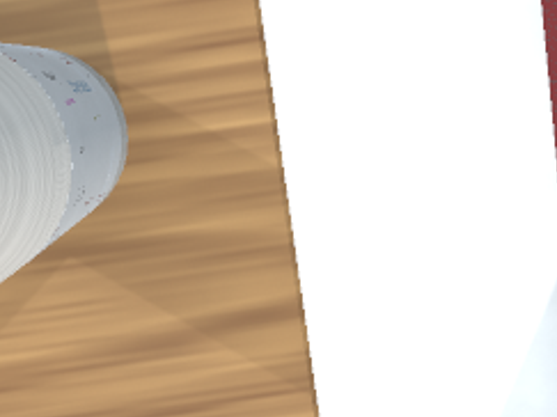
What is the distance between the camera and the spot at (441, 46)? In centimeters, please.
103.6 cm.
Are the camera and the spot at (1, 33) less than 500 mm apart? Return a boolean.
True
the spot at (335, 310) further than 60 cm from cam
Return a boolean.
True
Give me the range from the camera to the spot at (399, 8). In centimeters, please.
102.9 cm.
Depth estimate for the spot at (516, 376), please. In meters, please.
1.097 m.
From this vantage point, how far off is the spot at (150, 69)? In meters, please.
0.307 m.
